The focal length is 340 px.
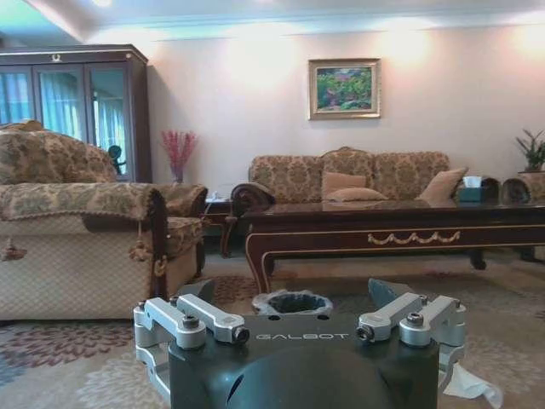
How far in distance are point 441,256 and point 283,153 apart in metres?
1.999

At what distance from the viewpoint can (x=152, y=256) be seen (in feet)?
5.231

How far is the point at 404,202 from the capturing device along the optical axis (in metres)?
2.207

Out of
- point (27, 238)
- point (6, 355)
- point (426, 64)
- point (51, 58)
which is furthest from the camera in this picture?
point (426, 64)

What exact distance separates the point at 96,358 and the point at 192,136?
115.45 inches

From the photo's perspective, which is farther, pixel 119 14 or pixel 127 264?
pixel 119 14

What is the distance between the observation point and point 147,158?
3815 mm

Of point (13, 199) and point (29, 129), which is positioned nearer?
point (13, 199)

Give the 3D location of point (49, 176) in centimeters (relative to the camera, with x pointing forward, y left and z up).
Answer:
(170.7, 115.4, 16.4)

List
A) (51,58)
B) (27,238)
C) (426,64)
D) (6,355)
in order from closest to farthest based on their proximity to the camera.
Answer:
(6,355) < (27,238) < (51,58) < (426,64)

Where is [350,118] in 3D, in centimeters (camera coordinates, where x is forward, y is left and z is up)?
(384.7, -87.7, 103.4)

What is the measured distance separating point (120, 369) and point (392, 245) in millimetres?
1321

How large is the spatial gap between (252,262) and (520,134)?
378.4 cm

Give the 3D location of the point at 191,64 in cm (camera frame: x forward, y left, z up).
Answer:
(385.7, 96.0, 167.2)

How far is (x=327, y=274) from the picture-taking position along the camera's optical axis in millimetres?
2424

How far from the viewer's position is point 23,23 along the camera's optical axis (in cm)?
342.1

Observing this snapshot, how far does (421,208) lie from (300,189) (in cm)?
194.7

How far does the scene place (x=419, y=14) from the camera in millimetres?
3767

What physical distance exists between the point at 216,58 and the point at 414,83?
2.285m

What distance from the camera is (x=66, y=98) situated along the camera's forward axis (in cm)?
352.2

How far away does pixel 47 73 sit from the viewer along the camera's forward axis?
3500mm

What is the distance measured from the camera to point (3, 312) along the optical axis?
1.572 m

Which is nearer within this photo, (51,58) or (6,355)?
(6,355)
